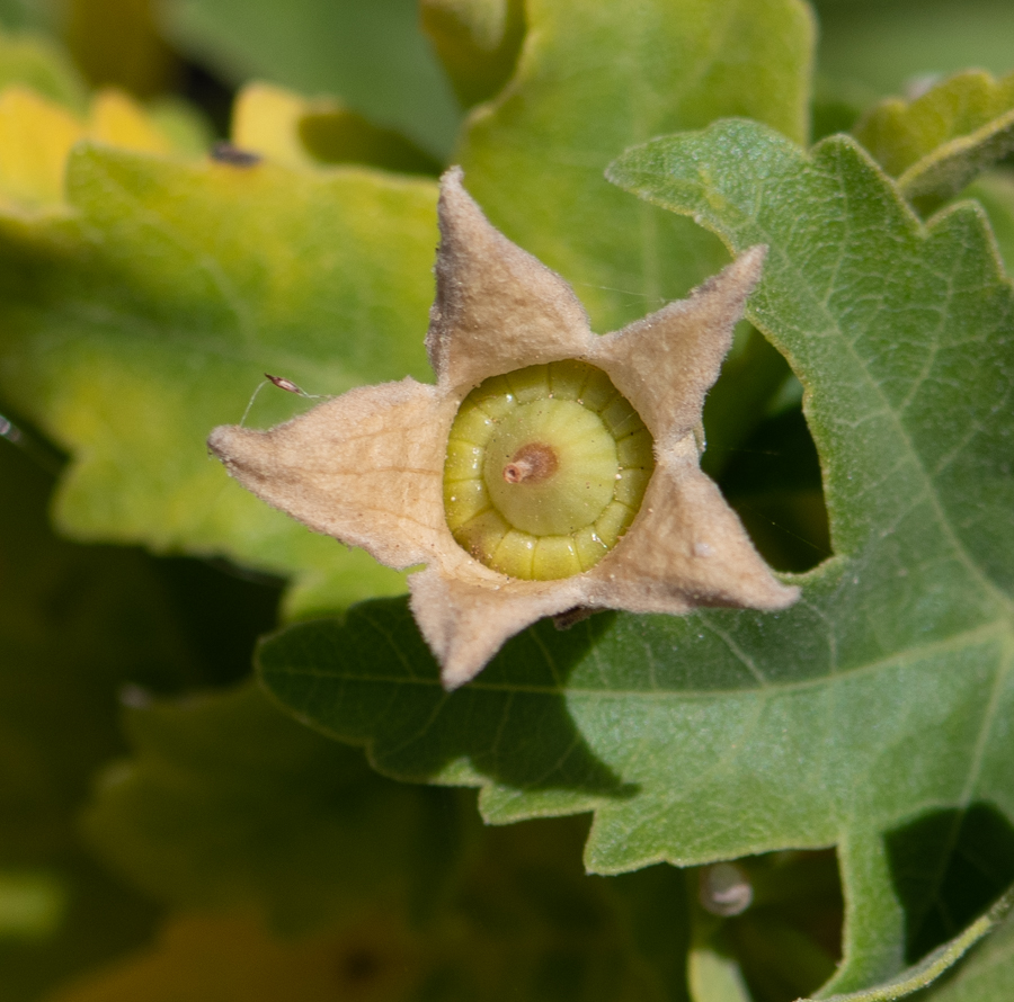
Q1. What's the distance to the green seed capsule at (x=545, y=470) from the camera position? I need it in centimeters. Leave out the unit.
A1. 7.3

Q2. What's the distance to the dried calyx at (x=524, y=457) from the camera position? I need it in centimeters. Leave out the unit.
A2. 7.3

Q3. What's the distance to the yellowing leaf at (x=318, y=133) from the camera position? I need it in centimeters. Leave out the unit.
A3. 9.8

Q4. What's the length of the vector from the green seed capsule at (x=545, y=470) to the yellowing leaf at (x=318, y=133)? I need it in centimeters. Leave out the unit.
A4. 3.2

